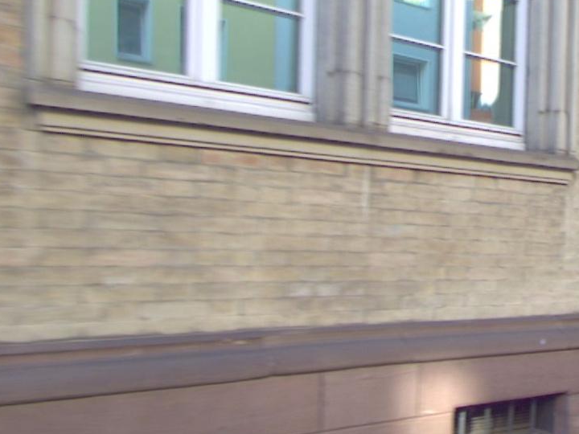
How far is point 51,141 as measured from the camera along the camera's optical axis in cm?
303

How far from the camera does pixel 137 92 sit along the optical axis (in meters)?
3.16

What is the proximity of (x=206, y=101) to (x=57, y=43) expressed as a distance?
55 cm

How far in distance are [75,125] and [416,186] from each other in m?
1.55

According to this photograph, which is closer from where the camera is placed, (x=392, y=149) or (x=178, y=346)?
(x=178, y=346)

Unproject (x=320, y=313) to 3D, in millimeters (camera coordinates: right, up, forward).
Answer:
(144, -411, 3562)

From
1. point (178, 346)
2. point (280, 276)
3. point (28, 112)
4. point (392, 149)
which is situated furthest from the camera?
point (392, 149)

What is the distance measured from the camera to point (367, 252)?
366cm

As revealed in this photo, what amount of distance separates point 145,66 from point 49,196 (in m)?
0.69

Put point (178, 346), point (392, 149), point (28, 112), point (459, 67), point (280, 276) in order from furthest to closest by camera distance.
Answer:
point (459, 67) > point (392, 149) > point (280, 276) > point (178, 346) > point (28, 112)

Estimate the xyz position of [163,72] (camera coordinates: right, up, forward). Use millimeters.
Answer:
(-492, 564, 3466)

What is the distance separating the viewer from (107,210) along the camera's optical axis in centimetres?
311

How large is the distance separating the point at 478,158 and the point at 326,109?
32.8 inches

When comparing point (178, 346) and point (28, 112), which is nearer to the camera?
point (28, 112)

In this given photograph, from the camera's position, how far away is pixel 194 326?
10.8 feet

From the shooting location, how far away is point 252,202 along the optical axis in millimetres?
3396

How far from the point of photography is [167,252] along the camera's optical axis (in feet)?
10.6

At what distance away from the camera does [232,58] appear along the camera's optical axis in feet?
12.5

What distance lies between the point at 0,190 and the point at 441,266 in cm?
196

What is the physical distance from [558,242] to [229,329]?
2.00 metres

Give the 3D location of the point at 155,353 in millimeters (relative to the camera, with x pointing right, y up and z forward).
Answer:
(-491, -500, 3156)

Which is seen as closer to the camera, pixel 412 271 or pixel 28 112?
pixel 28 112

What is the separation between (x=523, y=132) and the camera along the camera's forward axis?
443 cm
